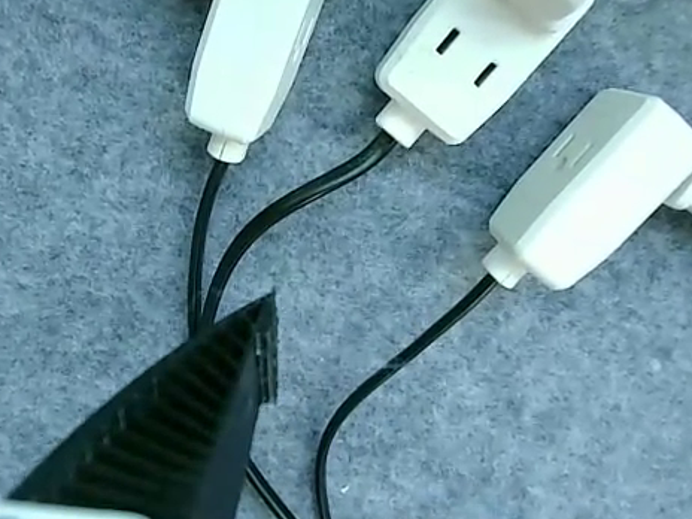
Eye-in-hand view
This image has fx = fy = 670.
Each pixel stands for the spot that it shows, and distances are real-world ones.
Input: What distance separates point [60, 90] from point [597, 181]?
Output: The distance is about 140 millimeters.
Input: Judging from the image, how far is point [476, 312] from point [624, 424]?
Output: Looks like 58 millimeters.
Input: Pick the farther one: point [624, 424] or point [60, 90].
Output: Point [624, 424] is deeper.
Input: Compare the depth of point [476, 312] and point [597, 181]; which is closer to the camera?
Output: Point [597, 181], it seems.
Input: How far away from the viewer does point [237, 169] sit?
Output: The camera is 186 millimeters from point [237, 169].
